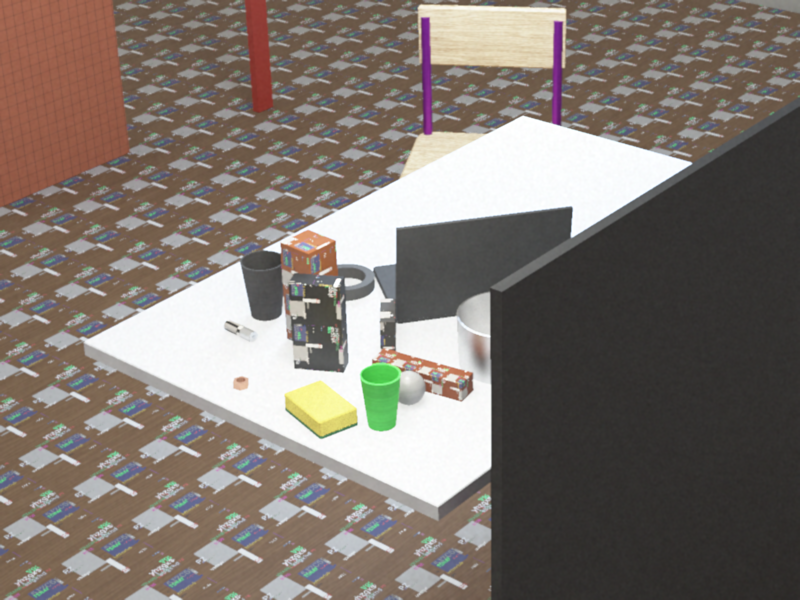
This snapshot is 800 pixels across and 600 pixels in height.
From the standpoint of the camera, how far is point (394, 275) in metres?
3.130

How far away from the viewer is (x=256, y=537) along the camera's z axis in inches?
153.95

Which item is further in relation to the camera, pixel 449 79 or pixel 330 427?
pixel 449 79

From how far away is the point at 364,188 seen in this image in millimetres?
5649

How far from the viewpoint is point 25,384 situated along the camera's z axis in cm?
456.3

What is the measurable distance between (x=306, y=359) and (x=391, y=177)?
2.933 meters

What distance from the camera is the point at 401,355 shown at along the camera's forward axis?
9.233 ft

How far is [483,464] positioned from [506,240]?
50.7 centimetres

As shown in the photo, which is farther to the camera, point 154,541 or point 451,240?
point 154,541

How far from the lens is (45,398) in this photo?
4.495 meters

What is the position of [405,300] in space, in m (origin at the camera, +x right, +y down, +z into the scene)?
(0.010, 0.001, 2.957)

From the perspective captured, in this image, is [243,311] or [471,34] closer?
[243,311]

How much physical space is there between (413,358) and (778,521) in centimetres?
90.6

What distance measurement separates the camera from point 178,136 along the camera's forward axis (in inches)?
240.37

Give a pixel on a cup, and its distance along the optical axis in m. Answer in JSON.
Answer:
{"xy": [263, 284], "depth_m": 2.964}

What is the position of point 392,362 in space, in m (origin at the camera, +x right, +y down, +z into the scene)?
(-0.013, 0.106, 2.795)

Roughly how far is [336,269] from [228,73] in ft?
12.897

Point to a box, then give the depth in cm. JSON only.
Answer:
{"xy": [319, 322], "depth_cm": 280.0}

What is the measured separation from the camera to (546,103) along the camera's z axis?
247.55 inches
